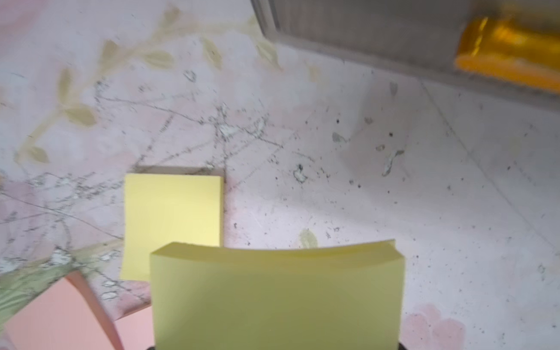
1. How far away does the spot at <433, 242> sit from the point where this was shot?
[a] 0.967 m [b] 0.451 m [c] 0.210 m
c
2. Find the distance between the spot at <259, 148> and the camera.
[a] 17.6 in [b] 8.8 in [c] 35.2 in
b
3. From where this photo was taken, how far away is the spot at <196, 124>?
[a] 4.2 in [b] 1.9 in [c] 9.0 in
c
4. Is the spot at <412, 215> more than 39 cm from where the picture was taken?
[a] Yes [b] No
b
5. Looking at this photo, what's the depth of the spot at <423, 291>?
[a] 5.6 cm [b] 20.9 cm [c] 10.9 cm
b
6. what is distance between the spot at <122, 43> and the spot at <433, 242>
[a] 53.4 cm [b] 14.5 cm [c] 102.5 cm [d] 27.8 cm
d
